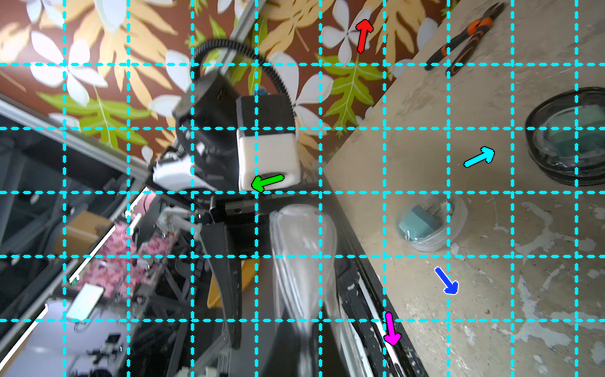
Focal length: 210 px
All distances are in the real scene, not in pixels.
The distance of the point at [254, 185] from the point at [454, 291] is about 0.314 meters.
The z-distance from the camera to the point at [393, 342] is 0.321 meters.
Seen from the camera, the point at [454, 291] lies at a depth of 0.288 meters.
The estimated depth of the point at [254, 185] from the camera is 0.130 meters.
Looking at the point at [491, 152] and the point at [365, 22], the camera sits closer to the point at [491, 152].
